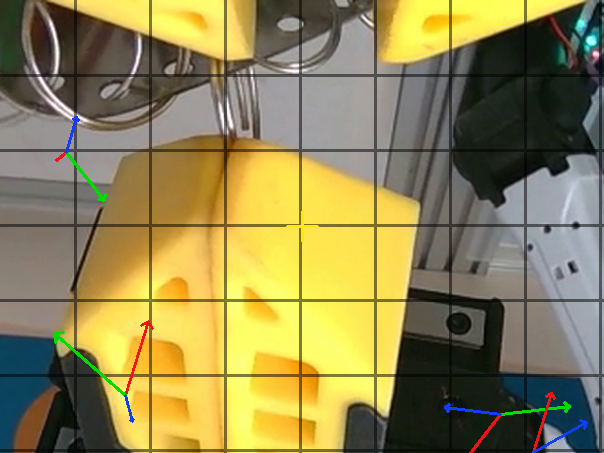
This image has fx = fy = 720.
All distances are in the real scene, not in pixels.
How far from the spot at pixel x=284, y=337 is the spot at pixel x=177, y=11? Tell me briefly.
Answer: They're about 0.041 meters apart.
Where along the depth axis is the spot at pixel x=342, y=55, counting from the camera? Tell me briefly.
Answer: Estimated at 0.596 meters.
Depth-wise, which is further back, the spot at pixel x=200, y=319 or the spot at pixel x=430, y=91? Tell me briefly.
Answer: That's the spot at pixel x=430, y=91.
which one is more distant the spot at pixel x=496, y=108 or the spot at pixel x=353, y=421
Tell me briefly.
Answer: The spot at pixel x=496, y=108 sits farther back.
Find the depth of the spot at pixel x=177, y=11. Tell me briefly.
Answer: Roughly 0.078 meters from the viewpoint.
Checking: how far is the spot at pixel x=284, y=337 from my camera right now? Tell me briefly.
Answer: The spot at pixel x=284, y=337 sits about 0.091 meters away.
